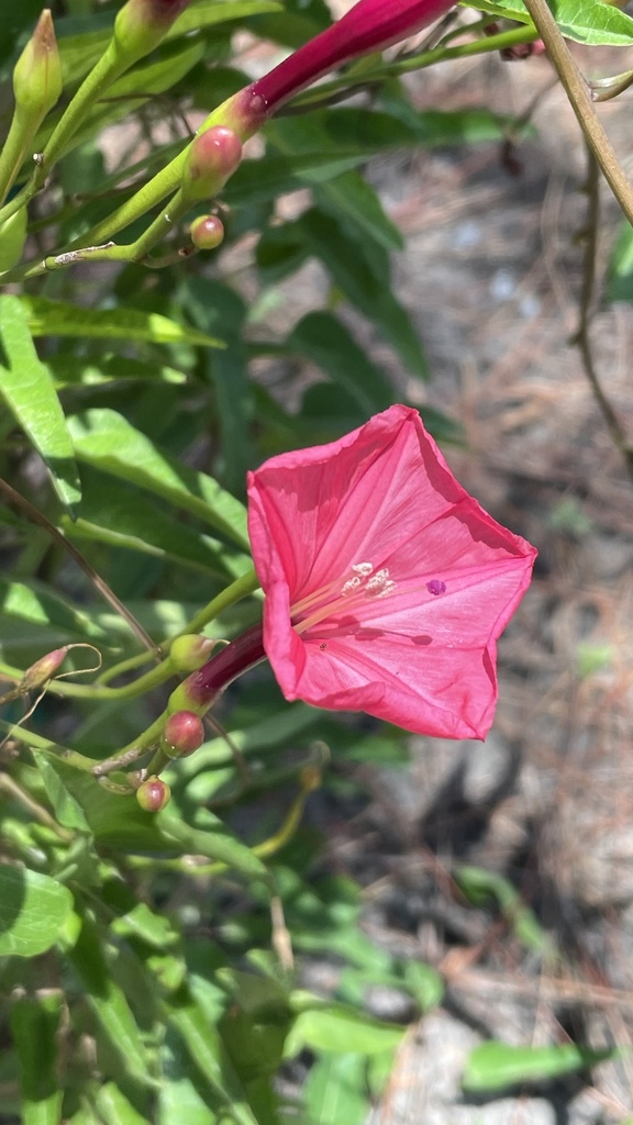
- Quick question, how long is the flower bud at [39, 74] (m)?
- My estimate is 0.017 metres.
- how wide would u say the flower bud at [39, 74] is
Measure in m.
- That'd be about 0.007 metres.
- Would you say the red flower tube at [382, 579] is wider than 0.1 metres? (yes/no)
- no
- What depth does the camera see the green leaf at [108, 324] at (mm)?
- The depth is 266 millimetres.
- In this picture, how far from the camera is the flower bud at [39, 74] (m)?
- 0.218 metres.
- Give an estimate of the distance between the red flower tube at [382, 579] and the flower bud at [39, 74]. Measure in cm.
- Roughly 9.6 centimetres in a straight line.
